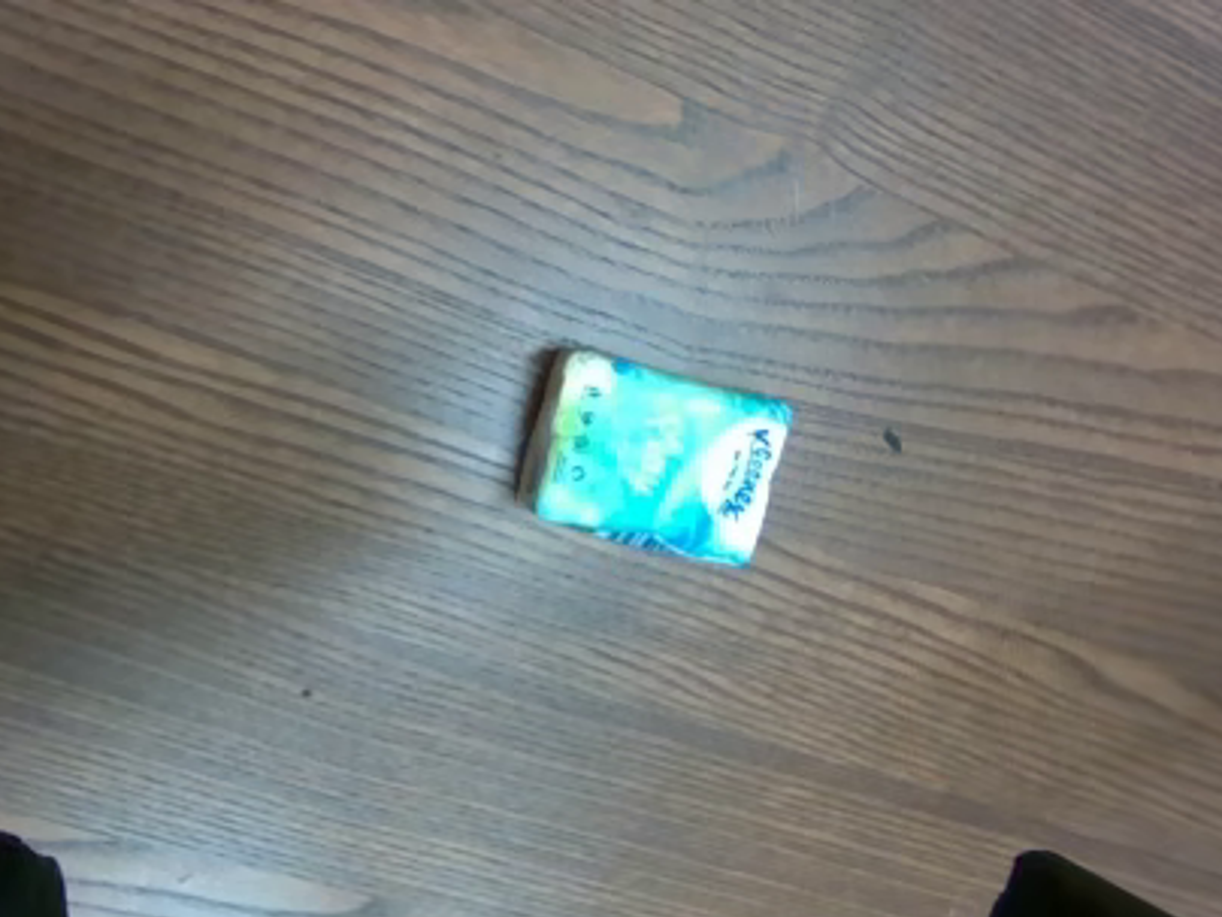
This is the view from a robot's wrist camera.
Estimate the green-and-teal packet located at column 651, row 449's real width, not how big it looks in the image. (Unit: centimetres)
5.2 centimetres

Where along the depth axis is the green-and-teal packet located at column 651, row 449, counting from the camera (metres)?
0.298 metres

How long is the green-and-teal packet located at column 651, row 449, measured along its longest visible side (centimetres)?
7.5 centimetres

